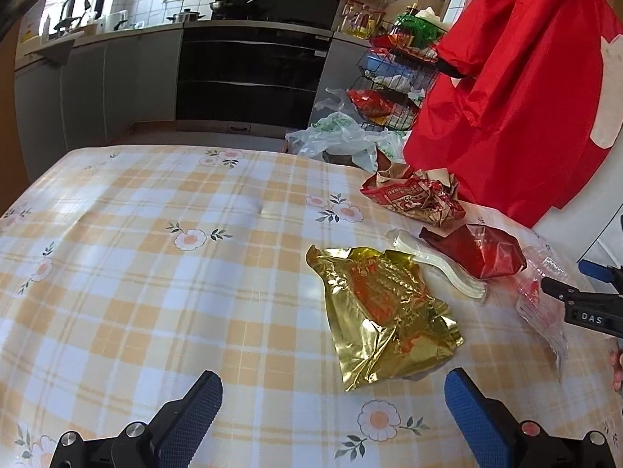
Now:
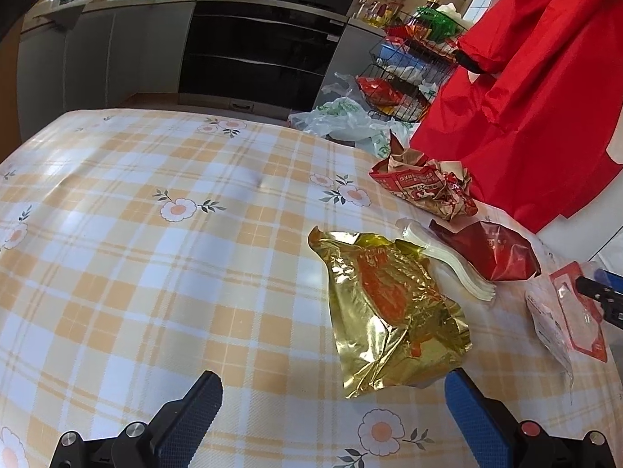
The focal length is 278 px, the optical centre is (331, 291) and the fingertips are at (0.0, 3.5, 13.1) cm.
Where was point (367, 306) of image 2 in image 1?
[359, 312]
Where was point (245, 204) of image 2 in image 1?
[249, 230]
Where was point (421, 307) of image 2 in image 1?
[408, 308]
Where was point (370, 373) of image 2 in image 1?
[365, 368]
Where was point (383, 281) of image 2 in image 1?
[374, 288]
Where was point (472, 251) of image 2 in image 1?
[460, 253]
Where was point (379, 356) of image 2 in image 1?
[372, 353]
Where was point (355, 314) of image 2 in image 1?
[350, 319]
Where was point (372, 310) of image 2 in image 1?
[364, 315]
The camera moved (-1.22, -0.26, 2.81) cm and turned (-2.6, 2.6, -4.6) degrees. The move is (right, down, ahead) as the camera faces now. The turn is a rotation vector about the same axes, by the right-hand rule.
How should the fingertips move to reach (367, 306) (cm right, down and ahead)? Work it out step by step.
Match in image 1: (359, 312)
Lens distortion: small
Corrected for the turn = (359, 312) rotated by (2.6, -2.6, 4.6) degrees = (345, 301)
Disparity in x = 345 − 367 = -22 px
Pixels from centre = 345 − 331 = 14 px
Depth = (focal length × move right − pixels from centre × move ahead) / disparity = (278 × (-1.22) − 14 × 2.81) / (-22) = (-339.16 − 39.34) / (-22) = -378.5 / (-22) = 17.2 cm
Right of the camera = (x − centre x) × depth / focal length = (367 − 331) × 17.2 / 278 = 2.2 cm
Down from the camera = (y − centre y) × depth / focal length = (306 − 291) × 17.2 / 278 = 0.9 cm
Offset = (right, down, depth) − fingertips = (2.2, 0.9, 17.2) − (0.0, 3.5, 13.1) = (2.2, -2.6, 4.1) cm
Between the fingers? no
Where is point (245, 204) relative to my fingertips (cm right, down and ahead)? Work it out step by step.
Match in image 1: (249, 230)
Lens distortion: small
Corrected for the turn = (249, 230) rotated by (2.6, -2.6, 4.6) degrees = (240, 209)
Disparity in x = 240 − 245 = -5 px, too small to triangulate
Depth ≈ 21.8 cm
Right of the camera ≈ -7.2 cm
Down from the camera ≈ -7.3 cm
Offset = (right, down, depth) − fingertips = (-7.2, -7.3, 21.8) − (0.0, 3.5, 13.1) = (-7.2, -10.8, 8.7) cm
Between the fingers? no
